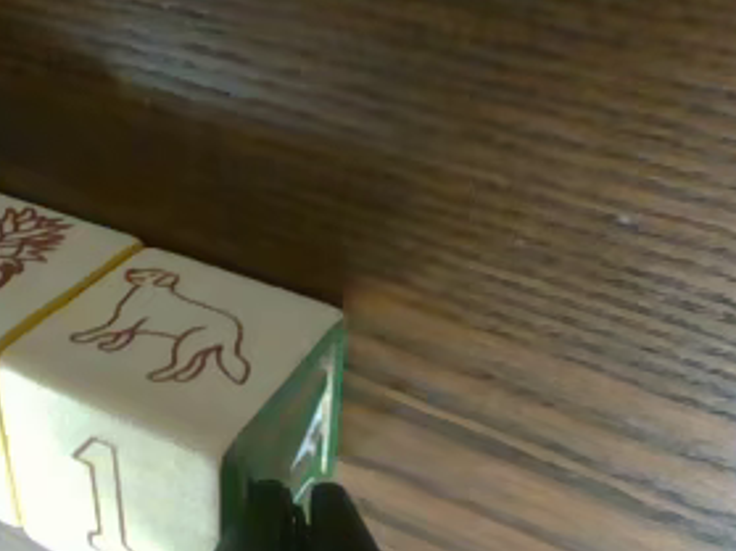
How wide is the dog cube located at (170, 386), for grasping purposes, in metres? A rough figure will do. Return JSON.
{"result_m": 0.04}
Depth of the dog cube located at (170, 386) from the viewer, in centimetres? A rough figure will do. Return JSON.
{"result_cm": 9}
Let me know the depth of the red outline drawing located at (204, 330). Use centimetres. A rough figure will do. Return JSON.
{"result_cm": 10}
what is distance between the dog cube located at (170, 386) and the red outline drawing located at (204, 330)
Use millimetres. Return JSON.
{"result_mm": 11}
